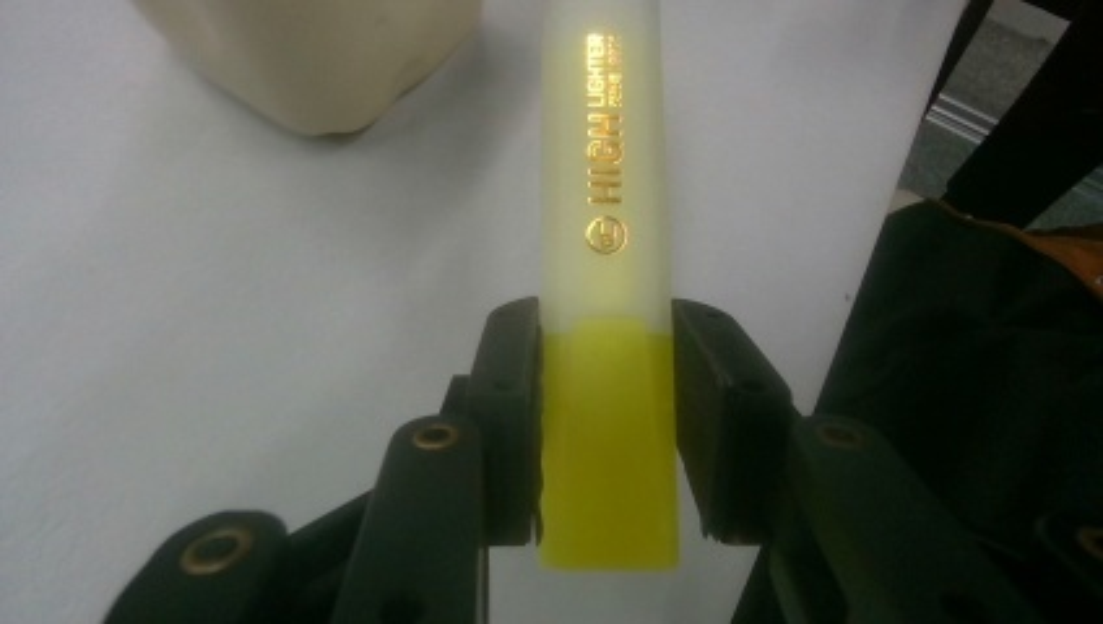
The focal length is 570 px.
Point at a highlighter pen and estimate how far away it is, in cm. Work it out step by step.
Pixel: (610, 487)
Opposite edges: (544, 284), (667, 284)
Size in pixels = 667 - 544 = 123 px
Real size ~ 1.9 cm
Depth = focal length * real size / size in pixels = 570 * 1.9 / 123 = 8.8 cm
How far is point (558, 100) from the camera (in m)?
0.10
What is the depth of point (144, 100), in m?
0.17
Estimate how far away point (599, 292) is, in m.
0.09
